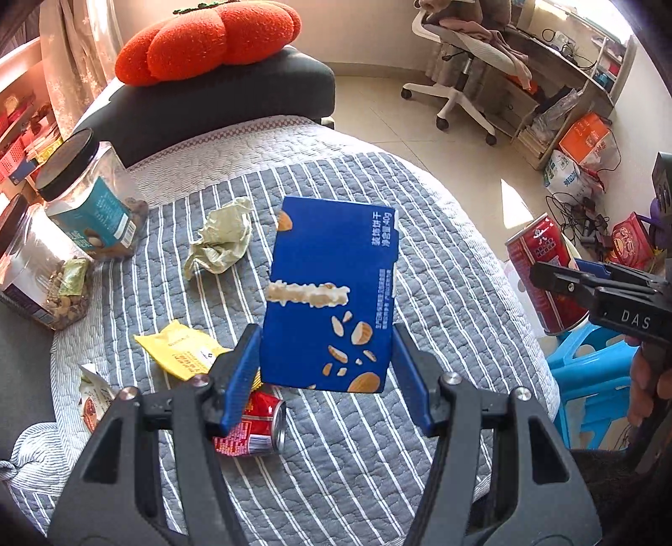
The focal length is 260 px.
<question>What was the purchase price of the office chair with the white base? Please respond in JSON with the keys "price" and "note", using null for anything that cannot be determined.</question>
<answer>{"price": null, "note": "The price of the chair cannot be determined from the photo."}</answer>
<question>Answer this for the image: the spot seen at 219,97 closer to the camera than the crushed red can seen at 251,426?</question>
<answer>No</answer>
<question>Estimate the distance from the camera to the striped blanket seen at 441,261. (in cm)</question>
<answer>30.6 cm</answer>
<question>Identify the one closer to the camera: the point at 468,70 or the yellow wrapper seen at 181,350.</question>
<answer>The yellow wrapper seen at 181,350</answer>
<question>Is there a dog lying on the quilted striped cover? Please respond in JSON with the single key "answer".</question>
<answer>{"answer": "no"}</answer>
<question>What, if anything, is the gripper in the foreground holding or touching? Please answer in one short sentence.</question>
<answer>The gripper is holding a blue box with pictures of nuts on it between its jaws.</answer>
